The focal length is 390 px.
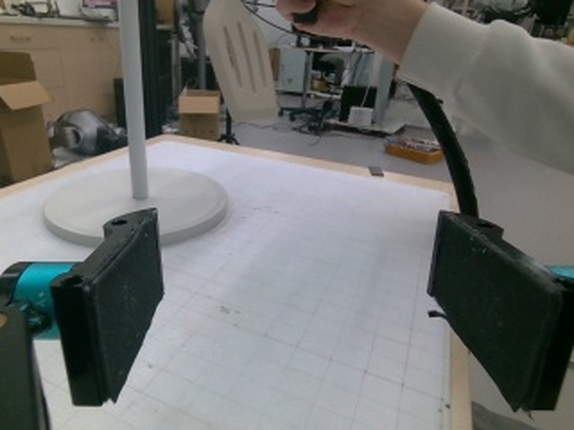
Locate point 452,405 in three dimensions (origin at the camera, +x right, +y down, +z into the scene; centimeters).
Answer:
(10.0, 11.6, 24.3)

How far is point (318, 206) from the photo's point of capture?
0.49m

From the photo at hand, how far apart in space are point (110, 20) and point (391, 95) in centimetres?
265.1

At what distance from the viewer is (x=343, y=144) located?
314.6 cm

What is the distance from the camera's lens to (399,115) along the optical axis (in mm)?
3848

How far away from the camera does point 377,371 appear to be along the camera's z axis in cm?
26.1

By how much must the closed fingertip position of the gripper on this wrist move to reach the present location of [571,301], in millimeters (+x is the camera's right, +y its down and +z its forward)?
(44, 6, -49)

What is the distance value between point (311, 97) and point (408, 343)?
4.32m

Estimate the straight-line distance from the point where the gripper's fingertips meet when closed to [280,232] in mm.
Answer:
313

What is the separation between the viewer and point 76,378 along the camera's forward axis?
6.0 centimetres

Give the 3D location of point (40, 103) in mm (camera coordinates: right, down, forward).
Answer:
(-1290, -587, 1933)

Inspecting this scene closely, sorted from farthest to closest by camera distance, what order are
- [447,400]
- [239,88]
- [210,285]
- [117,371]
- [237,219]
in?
[237,219] > [210,285] > [239,88] > [447,400] > [117,371]

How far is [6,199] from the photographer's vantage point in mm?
443

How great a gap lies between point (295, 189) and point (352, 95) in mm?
3150

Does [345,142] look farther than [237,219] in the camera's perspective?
Yes

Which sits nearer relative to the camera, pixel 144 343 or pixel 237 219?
pixel 144 343

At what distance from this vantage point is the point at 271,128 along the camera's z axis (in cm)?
346.4

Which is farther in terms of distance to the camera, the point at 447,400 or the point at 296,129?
the point at 296,129

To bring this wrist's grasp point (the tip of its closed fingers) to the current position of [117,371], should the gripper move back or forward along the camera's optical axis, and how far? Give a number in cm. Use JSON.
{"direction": "back", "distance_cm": 5.0}

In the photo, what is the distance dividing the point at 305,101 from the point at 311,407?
4.03 metres

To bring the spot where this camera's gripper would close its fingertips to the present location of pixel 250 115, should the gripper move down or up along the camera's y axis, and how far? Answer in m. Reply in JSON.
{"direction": "up", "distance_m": 0.087}

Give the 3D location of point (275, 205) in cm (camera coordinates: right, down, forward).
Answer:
(-1.6, -1.2, 49.1)

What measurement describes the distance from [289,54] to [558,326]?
470.0cm

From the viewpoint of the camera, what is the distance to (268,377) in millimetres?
248

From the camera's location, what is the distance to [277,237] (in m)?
0.41

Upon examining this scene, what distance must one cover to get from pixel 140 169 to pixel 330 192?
252 millimetres

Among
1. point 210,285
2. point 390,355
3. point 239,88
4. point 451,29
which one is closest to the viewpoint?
point 390,355
